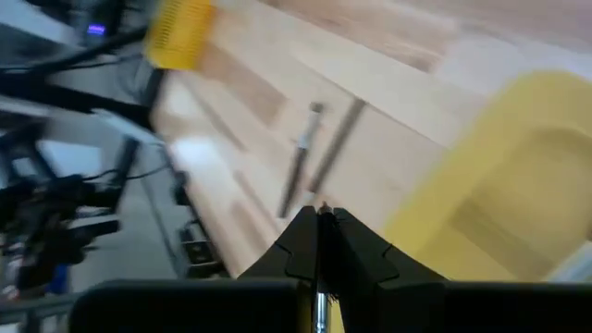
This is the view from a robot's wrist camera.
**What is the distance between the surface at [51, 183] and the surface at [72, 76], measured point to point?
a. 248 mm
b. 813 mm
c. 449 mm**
a

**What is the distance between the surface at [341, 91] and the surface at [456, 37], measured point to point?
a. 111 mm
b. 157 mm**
a

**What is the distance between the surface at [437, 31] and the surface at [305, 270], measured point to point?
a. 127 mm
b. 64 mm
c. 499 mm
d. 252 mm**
d

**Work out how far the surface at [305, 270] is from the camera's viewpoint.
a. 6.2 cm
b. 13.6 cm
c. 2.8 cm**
a

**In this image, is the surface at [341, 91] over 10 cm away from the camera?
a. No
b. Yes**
b

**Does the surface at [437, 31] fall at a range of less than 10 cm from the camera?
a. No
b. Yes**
a

